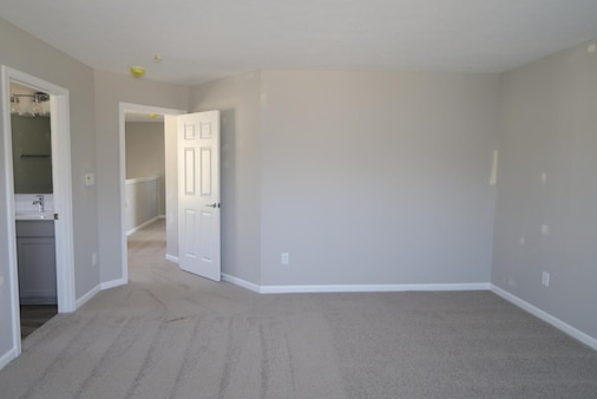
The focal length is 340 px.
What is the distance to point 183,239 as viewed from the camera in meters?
4.54

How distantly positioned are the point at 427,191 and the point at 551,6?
6.76 ft

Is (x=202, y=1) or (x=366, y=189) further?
(x=366, y=189)

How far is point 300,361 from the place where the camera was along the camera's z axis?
2559 millimetres

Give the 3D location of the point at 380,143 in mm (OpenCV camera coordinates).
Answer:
(896, -622, 3800)

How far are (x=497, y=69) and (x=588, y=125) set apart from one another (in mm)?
1122

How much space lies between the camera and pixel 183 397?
215 centimetres

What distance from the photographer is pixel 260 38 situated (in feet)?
8.81

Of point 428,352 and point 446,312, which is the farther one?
point 446,312

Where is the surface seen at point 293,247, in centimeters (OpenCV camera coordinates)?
(-7, 52, 385)

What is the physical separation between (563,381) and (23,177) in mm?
5081

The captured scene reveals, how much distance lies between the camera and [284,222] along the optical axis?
3.81m

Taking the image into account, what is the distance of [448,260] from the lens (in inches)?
159

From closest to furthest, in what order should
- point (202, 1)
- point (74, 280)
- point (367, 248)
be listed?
point (202, 1) < point (74, 280) < point (367, 248)

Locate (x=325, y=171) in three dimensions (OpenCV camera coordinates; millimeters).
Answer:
(286, -309, 3779)

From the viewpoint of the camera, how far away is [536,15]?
2.34 metres

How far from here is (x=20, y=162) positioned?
357cm

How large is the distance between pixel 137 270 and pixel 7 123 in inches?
105

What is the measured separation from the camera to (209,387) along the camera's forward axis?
2242 mm

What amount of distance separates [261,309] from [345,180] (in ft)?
5.30

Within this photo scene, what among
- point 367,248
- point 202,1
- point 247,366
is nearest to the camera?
point 202,1

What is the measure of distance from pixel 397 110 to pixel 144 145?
23.3 ft

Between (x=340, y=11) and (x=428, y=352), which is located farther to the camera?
(x=428, y=352)
